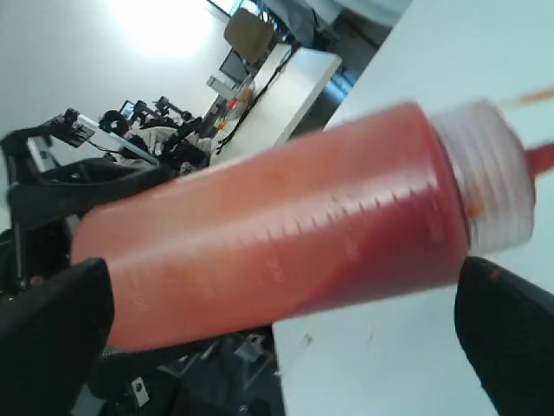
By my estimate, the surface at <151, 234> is 0.16 m from the camera.
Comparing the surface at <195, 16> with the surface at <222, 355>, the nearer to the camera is the surface at <222, 355>.
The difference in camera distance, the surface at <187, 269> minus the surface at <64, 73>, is -3.78 m.
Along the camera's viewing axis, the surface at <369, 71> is 0.86 m out.
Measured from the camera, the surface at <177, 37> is 4.09 m away.
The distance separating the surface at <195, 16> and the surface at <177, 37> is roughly 0.26 m.
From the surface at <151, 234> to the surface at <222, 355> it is 2.75 m.
